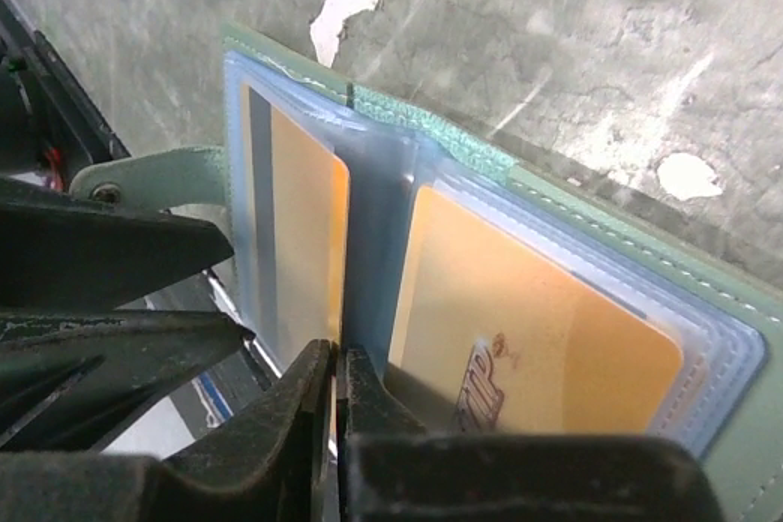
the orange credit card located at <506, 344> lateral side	Right.
